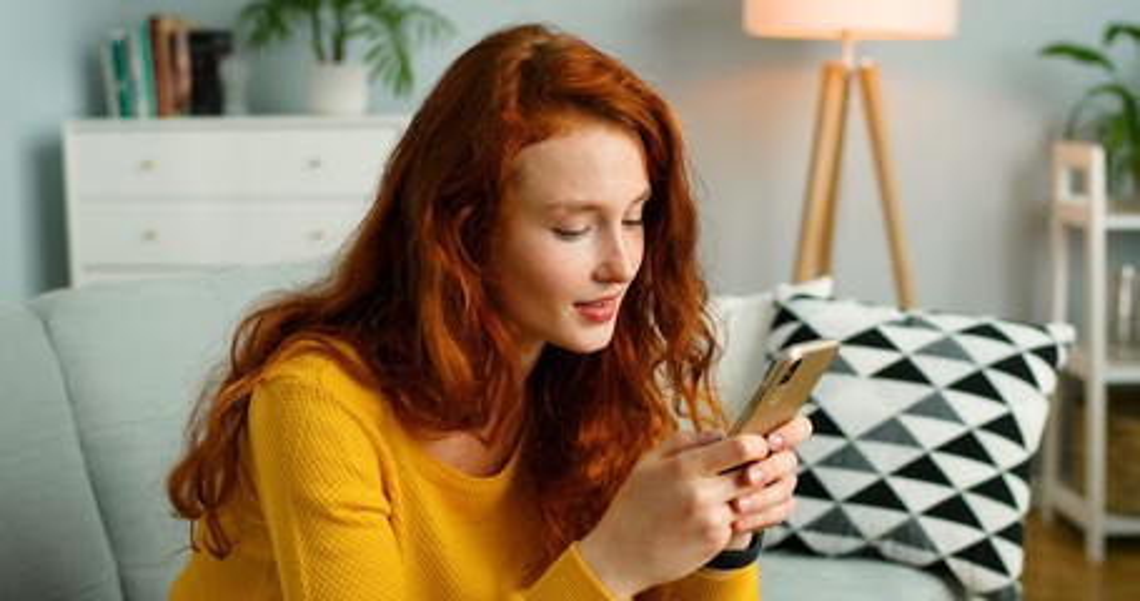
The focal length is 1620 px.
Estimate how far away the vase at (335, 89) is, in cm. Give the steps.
Opposite edges: (308, 90), (369, 90)
Actual size ~ 15.4 cm
Size in pixels = 369 - 308 = 61 px
Distance = focal length * actual size / size in pixels = 1620 * 15.4 / 61 = 409.0 cm
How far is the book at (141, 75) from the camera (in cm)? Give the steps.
Opposite edges: (138, 24), (145, 118)
Actual size ~ 24.7 cm
Size in pixels = sqrt((145 - 138)**2 + (118 - 24)**2) = 94 px
Distance = focal length * actual size / size in pixels = 1620 * 24.7 / 94 = 425.7 cm
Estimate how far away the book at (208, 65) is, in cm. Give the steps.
Opposite edges: (211, 29), (211, 115)
Actual size ~ 22.6 cm
Size in pixels = 115 - 29 = 86 px
Distance = focal length * actual size / size in pixels = 1620 * 22.6 / 86 = 425.7 cm
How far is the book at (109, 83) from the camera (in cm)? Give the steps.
Opposite edges: (104, 42), (114, 118)
Actual size ~ 20.0 cm
Size in pixels = sqrt((114 - 104)**2 + (118 - 42)**2) = 77 px
Distance = focal length * actual size / size in pixels = 1620 * 20.0 / 77 = 420.8 cm
